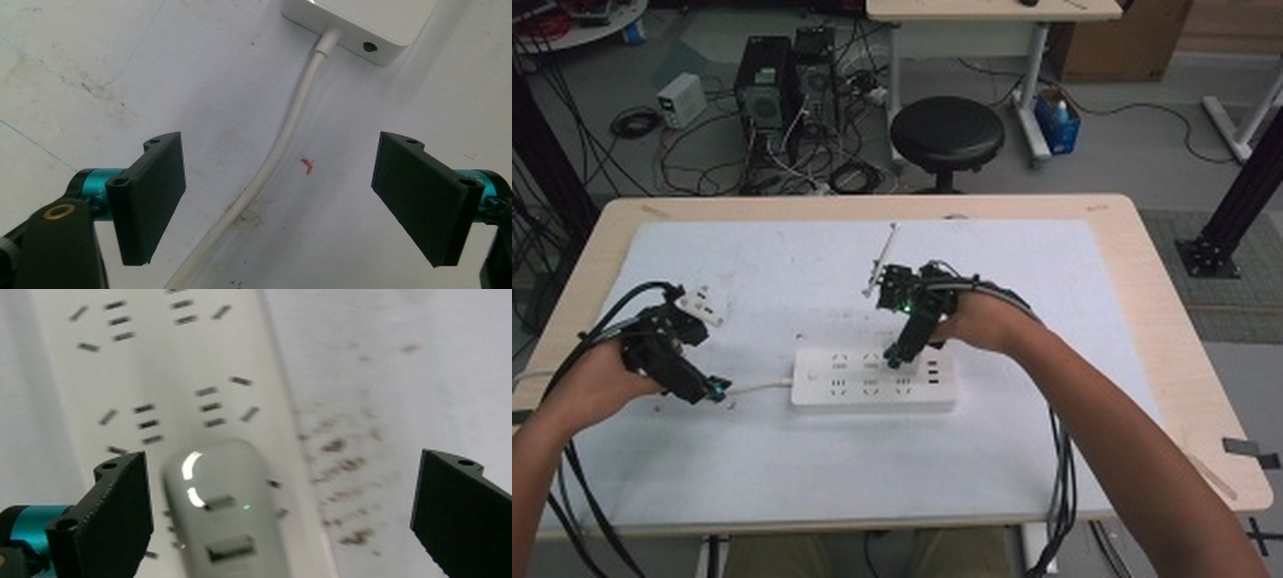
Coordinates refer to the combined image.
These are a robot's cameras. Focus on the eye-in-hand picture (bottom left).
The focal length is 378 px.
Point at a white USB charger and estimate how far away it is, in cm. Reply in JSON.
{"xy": [232, 528], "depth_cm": 14.8}
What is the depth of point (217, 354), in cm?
14.8
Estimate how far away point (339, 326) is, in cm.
18.0
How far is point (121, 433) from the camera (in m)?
0.146
